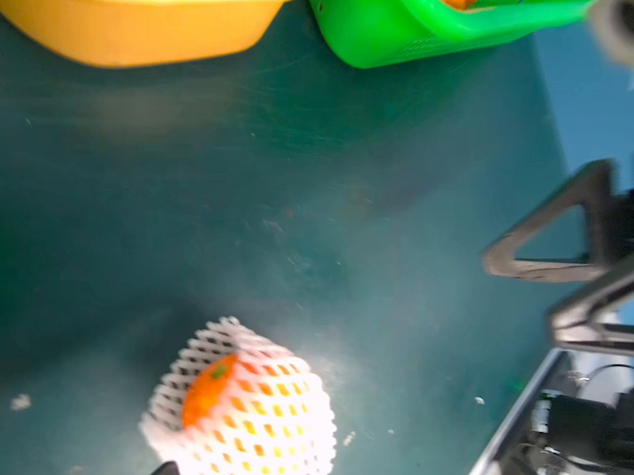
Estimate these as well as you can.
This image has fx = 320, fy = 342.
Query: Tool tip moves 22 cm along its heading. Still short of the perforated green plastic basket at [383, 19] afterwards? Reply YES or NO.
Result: NO
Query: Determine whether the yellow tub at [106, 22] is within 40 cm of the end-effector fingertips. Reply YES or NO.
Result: YES
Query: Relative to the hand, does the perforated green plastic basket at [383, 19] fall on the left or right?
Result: right
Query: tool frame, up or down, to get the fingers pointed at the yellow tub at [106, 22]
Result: up
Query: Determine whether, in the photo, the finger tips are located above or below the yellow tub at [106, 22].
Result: below
